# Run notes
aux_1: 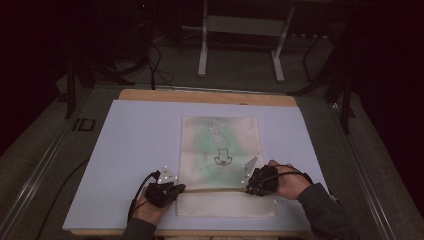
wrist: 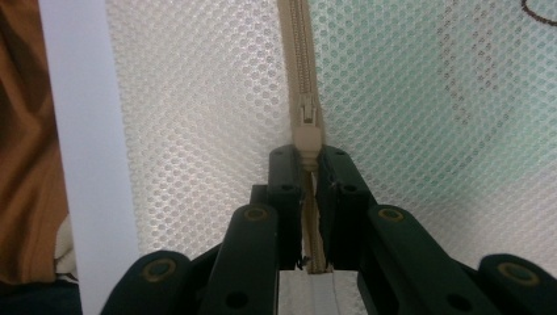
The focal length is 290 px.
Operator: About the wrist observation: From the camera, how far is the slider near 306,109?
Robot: 11.5 cm
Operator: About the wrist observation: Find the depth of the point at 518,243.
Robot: 13.6 cm
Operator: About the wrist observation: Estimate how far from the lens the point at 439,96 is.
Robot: 13.0 cm
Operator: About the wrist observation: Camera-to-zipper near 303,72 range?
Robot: 12.7 cm
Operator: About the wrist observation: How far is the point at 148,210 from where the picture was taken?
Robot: 13.9 cm
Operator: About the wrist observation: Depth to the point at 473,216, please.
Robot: 13.5 cm
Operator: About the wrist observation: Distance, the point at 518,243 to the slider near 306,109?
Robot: 12.2 cm
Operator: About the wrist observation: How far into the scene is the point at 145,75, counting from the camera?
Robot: 13.6 cm
